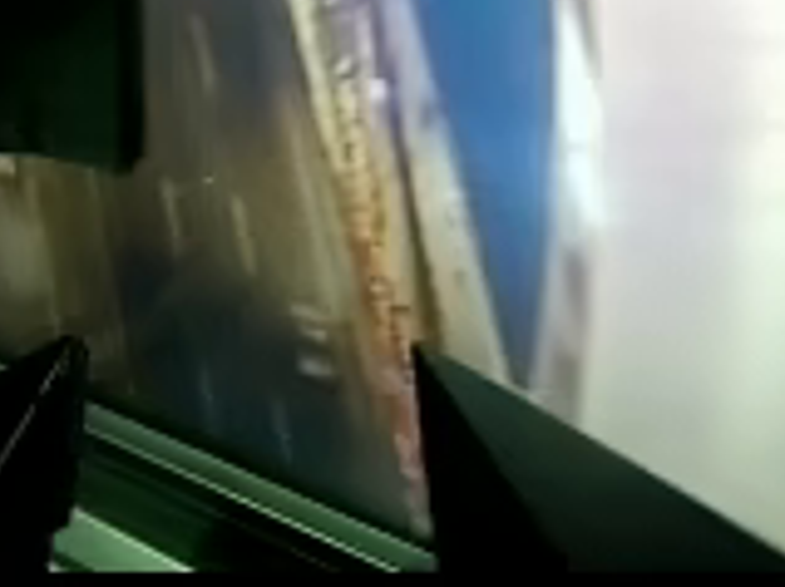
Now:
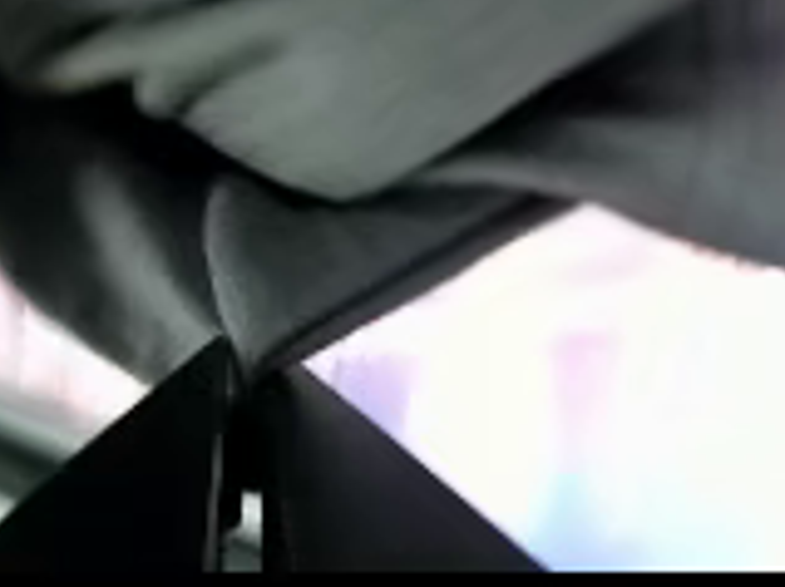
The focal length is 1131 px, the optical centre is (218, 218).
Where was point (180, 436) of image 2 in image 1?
on the gripper
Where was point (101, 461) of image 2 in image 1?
on the gripper
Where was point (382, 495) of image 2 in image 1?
on the gripper
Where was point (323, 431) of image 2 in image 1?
on the gripper
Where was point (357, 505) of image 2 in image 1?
on the gripper
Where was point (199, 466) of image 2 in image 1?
on the gripper
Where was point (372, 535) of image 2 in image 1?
on the gripper
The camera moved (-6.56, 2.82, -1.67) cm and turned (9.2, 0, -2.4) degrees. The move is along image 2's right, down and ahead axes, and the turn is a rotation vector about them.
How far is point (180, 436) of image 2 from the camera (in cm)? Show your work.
Match in image 1: it moves with the camera, so can't triangulate
Estimated depth ≈ 15.1 cm
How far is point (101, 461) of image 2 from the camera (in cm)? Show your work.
Match in image 1: it moves with the camera, so can't triangulate
Estimated depth ≈ 14.4 cm
